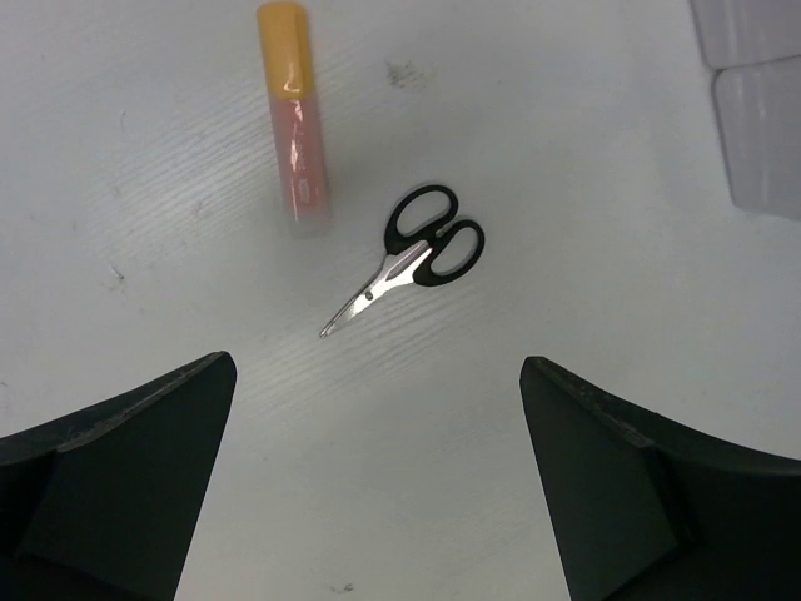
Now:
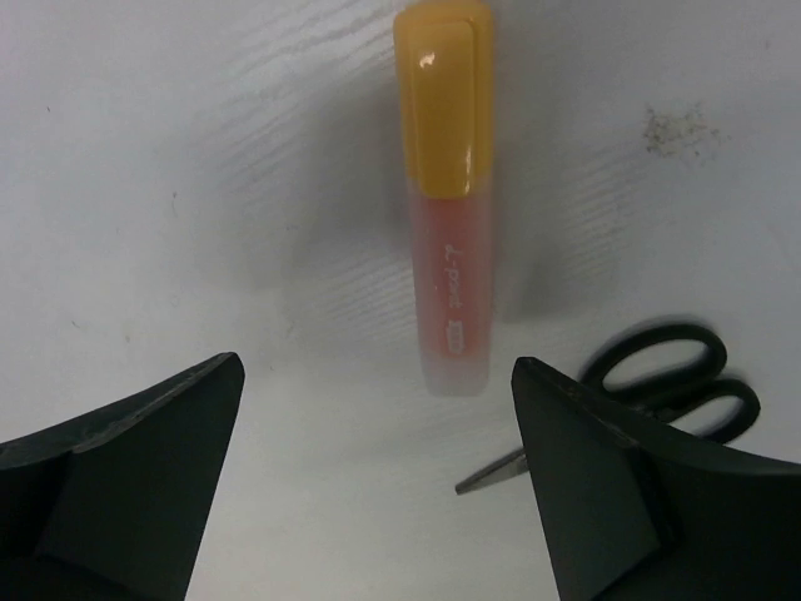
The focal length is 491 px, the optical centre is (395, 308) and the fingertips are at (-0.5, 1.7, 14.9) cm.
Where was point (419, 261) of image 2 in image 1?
[278, 141]
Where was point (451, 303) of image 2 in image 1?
[299, 167]
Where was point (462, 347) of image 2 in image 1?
[309, 197]
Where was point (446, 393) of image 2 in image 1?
[303, 237]
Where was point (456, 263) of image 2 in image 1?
[299, 140]
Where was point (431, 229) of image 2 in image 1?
[283, 119]
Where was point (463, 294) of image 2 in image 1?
[306, 161]
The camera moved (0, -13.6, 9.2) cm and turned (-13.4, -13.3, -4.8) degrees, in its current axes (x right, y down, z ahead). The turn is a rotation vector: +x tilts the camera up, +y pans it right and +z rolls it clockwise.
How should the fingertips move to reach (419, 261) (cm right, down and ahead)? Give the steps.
In image 1: (278, 141)
Lens distortion: small
Corrected for the turn = (278, 141) rotated by (13.4, 13.3, 4.8) degrees = (408, 0)
Shift in y = 0 - 261 = -261 px
Pixels from centre = 0 - 308 = -308 px
Depth = (focal length × move down - pixels from centre × move ahead) / shift = (491 × (-13.6) - (-308) × 9.2) / (-261) = (-6677.6 - (-2833.6)) / (-261) = -3844 / (-261) = 14.7 cm
Right of the camera = (x - centre x) × depth / focal length = (419 - 395) × 14.7 / 491 = 0.7 cm
Down from the camera = (y - centre y) × depth / focal length = (261 - 308) × 14.7 / 491 = -1.4 cm
From the fingertips = (right, down, depth) - fingertips = (0.7, -1.4, 14.7) - (-0.5, 1.7, 14.9) = (1.2, -3.1, -0.2) cm
Between the fingers? no
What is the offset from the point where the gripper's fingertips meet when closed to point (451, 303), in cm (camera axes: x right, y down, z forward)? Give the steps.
In image 1: (299, 167)
Lens distortion: small
Corrected for the turn = (299, 167) rotated by (13.4, 13.3, 4.8) degrees = (429, 31)
Shift in y = 31 - 303 = -272 px
Pixels from centre = 31 - 308 = -277 px
Depth = (focal length × move down - pixels from centre × move ahead) / shift = (491 × (-13.6) - (-277) × 9.2) / (-272) = (-6677.6 - (-2548.4)) / (-272) = -4129.2 / (-272) = 15.2 cm
Right of the camera = (x - centre x) × depth / focal length = (451 - 395) × 15.2 / 491 = 1.7 cm
Down from the camera = (y - centre y) × depth / focal length = (303 - 308) × 15.2 / 491 = -0.2 cm
From the fingertips = (right, down, depth) - fingertips = (1.7, -0.2, 15.2) - (-0.5, 1.7, 14.9) = (2.2, -1.9, 0.3) cm
Between the fingers? no
